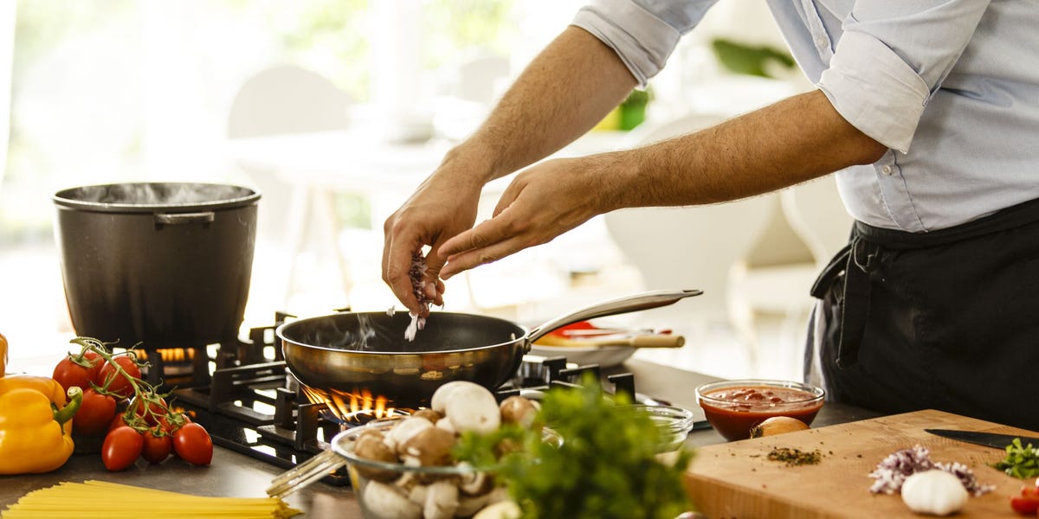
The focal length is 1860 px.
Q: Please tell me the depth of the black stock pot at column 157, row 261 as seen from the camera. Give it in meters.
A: 2.110 meters.
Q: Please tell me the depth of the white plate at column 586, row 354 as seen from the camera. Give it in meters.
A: 2.290 meters.
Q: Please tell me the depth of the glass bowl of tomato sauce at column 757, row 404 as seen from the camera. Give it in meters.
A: 1.931 meters.
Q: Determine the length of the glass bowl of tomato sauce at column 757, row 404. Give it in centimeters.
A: 12.8 centimeters.
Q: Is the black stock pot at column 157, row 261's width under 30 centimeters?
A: Yes.
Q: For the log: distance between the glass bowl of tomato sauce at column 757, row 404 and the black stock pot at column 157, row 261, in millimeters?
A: 698 millimeters.
